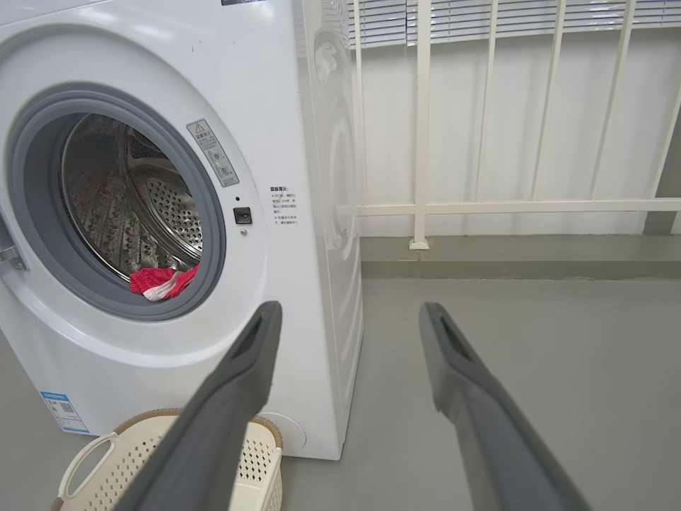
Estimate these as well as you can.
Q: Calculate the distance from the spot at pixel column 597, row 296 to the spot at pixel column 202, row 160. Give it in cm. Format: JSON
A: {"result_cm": 110.9}
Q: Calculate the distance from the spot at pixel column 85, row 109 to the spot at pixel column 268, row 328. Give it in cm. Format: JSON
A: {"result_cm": 48.2}
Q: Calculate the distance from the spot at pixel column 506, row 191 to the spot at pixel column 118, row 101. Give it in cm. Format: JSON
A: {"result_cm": 121.0}
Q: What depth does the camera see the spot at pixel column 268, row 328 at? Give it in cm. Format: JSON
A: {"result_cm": 8.9}
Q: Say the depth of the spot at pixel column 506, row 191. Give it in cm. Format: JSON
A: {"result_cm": 125.6}
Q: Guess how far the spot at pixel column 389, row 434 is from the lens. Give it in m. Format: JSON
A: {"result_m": 0.645}
